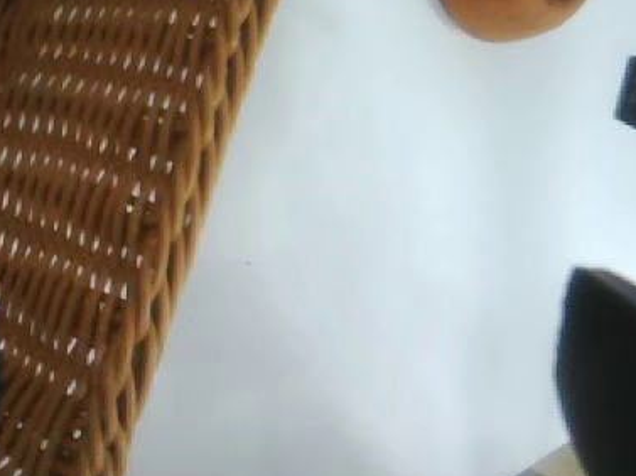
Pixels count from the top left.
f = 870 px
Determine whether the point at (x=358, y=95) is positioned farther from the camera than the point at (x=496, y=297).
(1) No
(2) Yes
(1)

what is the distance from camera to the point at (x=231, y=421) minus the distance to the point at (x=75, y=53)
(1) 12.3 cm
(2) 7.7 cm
(1)

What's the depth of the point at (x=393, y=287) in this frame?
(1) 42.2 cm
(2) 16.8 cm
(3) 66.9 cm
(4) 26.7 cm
(1)

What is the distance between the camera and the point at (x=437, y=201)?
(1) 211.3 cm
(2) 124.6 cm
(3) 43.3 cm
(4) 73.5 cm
(3)

